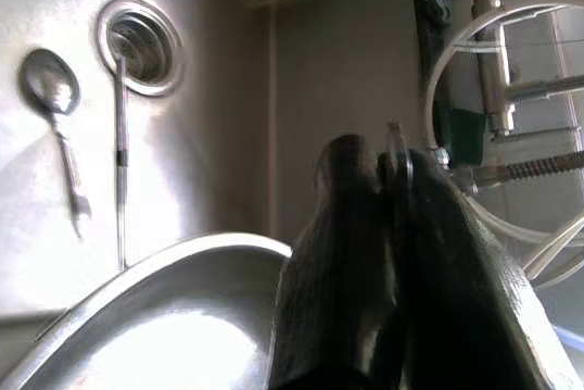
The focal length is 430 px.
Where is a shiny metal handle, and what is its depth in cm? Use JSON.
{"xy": [80, 210], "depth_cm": 37.8}
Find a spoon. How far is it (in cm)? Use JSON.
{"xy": [49, 83], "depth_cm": 37.5}
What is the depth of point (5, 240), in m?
0.33
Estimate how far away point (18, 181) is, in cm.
34.1
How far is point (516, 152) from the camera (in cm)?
48.0
